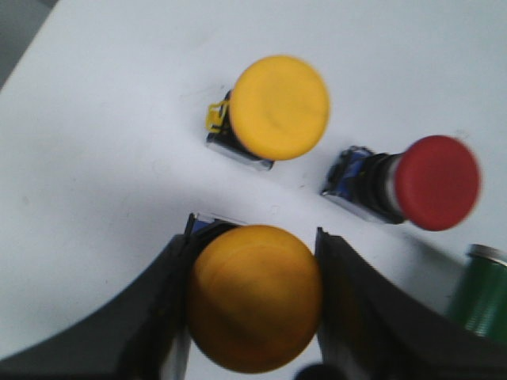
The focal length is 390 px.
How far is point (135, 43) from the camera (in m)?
0.206
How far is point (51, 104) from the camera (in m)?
0.196
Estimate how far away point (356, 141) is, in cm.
23.2
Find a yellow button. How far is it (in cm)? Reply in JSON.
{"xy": [279, 108], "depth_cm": 14.3}
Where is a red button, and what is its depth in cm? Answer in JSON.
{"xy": [437, 177], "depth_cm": 15.5}
